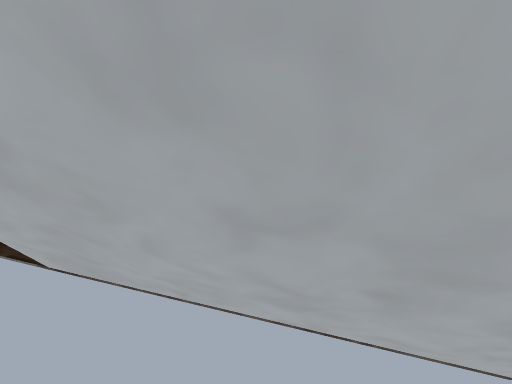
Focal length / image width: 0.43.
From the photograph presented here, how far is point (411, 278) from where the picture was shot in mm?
750

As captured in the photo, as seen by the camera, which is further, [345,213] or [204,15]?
[345,213]

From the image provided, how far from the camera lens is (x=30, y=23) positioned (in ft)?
1.147

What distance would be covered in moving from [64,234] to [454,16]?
150.6cm

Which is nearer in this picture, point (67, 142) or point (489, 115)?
point (489, 115)

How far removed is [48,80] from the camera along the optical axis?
0.426 metres

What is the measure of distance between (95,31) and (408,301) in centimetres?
120.5

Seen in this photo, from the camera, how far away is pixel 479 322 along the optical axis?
3.049 feet

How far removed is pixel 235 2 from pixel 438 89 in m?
0.282

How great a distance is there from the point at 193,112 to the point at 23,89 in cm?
35.1

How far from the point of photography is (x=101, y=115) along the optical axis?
1.533 ft

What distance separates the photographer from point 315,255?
761mm

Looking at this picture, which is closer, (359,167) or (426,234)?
(359,167)

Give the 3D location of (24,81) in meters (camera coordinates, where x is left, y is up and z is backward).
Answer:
(0.437, 0.209, -0.439)

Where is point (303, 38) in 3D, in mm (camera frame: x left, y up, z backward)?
(-60, 194, -293)

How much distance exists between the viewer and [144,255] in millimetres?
1140

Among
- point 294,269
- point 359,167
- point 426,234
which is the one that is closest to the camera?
point 359,167

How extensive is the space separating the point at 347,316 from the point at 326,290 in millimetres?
401

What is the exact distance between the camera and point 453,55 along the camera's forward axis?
276 millimetres

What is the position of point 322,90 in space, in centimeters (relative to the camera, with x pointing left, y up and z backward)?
(-9.7, 14.8, -33.9)

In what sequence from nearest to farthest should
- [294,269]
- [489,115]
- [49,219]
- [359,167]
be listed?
1. [489,115]
2. [359,167]
3. [294,269]
4. [49,219]

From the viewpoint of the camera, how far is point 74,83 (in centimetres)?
41.9

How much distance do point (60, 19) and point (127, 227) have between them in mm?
719
